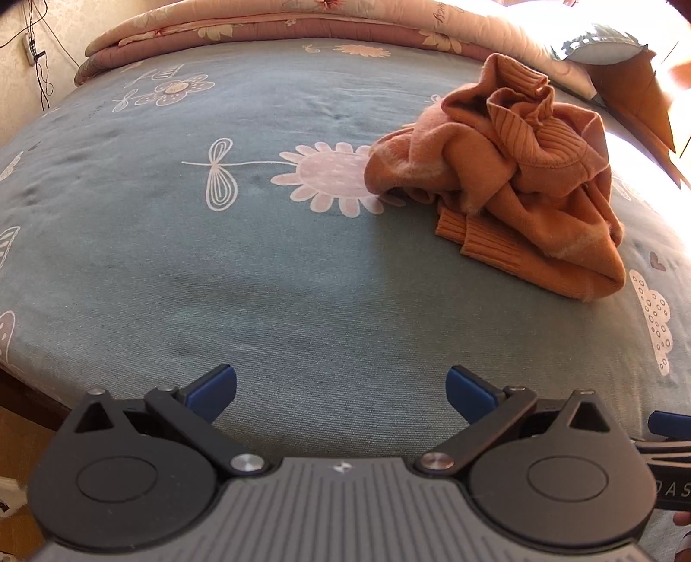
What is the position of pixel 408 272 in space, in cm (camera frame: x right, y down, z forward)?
(5.2, -1.5, 24.9)

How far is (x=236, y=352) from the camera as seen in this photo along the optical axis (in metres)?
0.207

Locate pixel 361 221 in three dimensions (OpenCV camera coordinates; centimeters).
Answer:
(1.8, -6.2, 27.8)

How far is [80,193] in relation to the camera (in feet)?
0.995

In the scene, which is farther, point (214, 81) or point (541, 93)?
point (214, 81)

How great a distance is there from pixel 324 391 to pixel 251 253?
12.6 cm

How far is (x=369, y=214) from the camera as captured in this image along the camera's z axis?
28.3cm

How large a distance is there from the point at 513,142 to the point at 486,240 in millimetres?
85

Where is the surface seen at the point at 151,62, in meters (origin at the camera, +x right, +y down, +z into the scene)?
(-0.614, -0.742, 0.705)

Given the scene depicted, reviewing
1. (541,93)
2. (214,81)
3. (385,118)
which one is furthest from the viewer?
(214,81)

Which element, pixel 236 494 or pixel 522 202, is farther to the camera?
pixel 522 202

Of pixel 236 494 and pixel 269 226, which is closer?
pixel 236 494

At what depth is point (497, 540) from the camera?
0.121ft

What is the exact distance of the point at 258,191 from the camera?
0.298 meters

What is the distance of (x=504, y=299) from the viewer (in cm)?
23.7

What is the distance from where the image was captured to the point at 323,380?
20.0 cm

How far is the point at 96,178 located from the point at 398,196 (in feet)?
1.275

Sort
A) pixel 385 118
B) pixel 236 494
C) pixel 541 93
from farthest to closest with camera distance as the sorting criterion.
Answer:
1. pixel 385 118
2. pixel 541 93
3. pixel 236 494

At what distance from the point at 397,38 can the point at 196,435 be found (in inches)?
42.42

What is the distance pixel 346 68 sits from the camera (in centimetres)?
54.8

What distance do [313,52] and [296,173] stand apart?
56.3cm

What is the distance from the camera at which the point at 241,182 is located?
0.306m

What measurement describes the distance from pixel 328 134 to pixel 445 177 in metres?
0.194
